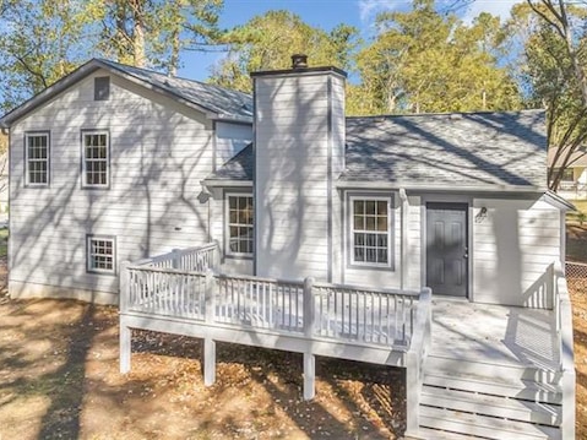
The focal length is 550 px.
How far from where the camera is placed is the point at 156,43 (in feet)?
91.2

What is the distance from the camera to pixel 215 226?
12.7 meters

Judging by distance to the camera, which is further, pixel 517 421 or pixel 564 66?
pixel 564 66

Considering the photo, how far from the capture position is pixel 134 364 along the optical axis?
10.4 meters

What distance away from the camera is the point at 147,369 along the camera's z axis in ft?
33.1

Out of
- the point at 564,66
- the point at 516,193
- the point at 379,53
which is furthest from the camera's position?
the point at 379,53

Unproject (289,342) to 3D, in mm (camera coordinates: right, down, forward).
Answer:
(-59, 1931, 8633)

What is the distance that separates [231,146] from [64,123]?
4738mm

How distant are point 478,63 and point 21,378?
3958 centimetres

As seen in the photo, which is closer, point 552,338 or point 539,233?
point 552,338

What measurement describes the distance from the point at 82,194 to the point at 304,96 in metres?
6.88

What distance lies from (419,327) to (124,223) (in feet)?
29.3

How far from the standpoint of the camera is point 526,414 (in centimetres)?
686

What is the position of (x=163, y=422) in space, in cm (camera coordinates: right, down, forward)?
(-192, 299, 807)

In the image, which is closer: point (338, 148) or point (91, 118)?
point (338, 148)

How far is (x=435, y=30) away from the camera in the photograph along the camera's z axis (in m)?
42.2

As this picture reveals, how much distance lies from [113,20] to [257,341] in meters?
24.4

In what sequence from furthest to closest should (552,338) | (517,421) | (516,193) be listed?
(516,193) → (552,338) → (517,421)

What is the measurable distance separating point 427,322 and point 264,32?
29301mm

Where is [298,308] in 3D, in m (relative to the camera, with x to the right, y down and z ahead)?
(0.08, 1.46, 9.08)

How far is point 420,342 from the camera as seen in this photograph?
734 centimetres

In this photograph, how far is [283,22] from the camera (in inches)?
1813

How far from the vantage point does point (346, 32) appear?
4497 centimetres
